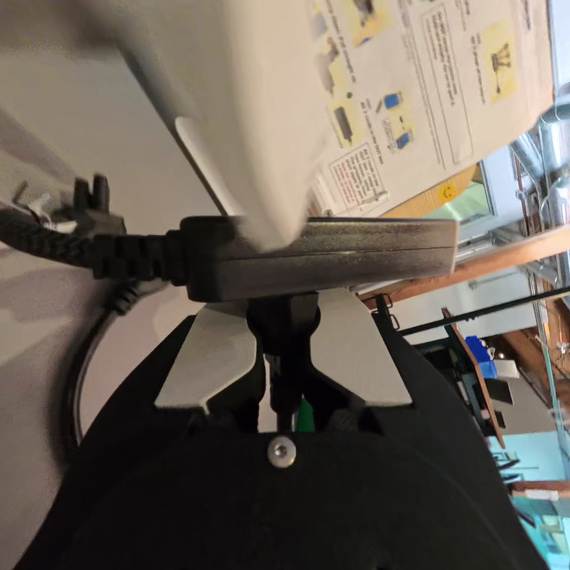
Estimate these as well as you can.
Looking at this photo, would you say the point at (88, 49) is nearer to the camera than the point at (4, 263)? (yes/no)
no
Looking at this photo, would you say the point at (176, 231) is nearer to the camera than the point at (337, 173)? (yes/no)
yes
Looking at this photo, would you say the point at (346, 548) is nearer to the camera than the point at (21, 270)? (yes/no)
yes
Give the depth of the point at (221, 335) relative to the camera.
85 mm
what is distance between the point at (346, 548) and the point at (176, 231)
77 mm
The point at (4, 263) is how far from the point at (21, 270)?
8 mm
